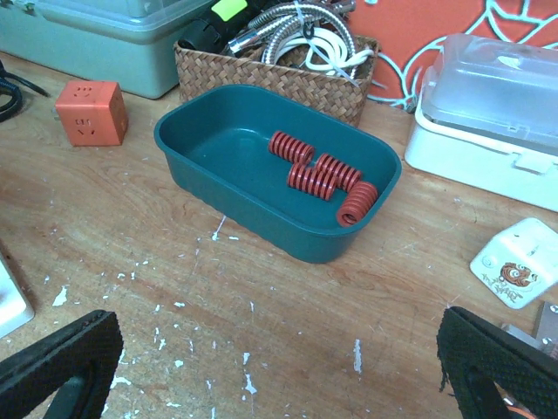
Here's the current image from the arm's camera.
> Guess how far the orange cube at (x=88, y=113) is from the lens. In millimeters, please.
385
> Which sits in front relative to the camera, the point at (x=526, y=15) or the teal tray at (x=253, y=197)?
teal tray at (x=253, y=197)
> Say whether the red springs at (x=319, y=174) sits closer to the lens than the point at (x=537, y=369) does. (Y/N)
N.
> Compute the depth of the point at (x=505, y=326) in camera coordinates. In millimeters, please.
299
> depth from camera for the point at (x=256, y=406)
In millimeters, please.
243
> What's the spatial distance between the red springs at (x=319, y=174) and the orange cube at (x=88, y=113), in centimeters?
27.3
